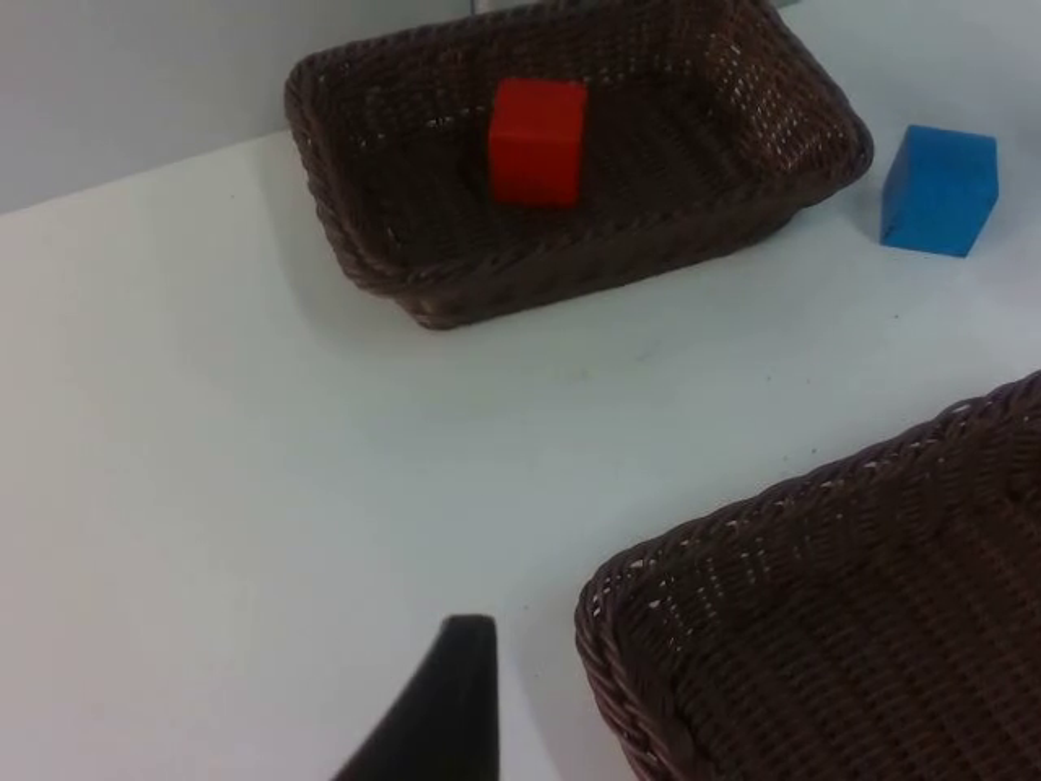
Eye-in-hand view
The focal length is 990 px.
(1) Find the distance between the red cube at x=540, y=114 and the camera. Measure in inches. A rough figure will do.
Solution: It's roughly 22 in from the lens.
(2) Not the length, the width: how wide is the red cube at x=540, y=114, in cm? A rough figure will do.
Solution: Best guess: 5 cm.
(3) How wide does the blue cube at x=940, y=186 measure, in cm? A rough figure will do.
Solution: Just about 6 cm.
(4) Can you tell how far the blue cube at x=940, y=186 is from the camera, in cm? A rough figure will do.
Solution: Maybe 55 cm.
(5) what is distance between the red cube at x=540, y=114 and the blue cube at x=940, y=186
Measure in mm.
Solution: Straight line: 221 mm.
